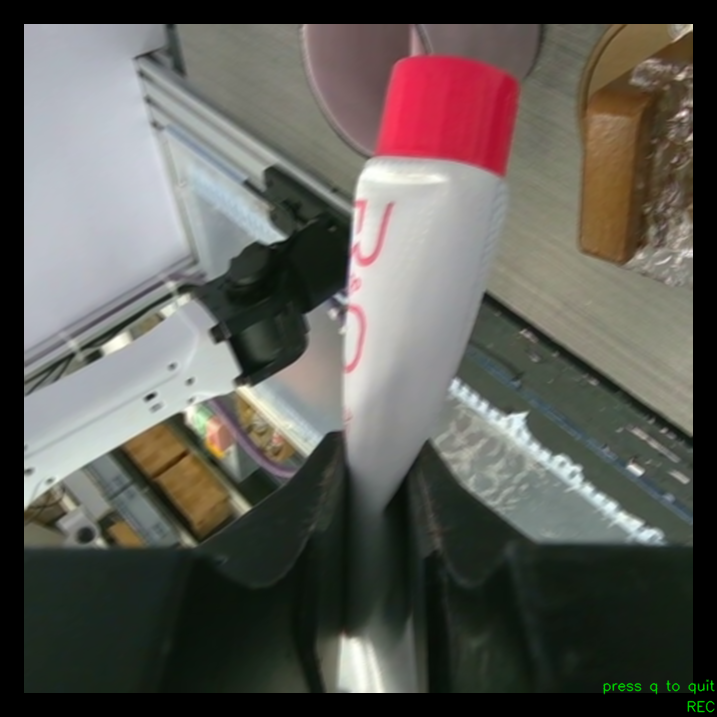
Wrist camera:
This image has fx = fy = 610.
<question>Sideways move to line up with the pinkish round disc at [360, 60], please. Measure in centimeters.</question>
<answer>1.0 cm left</answer>
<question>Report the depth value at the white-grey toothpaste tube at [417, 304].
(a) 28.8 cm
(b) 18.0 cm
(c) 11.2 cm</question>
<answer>(c)</answer>
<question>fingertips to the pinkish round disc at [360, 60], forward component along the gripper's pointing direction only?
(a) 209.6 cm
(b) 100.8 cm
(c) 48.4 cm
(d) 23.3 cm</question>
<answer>(d)</answer>
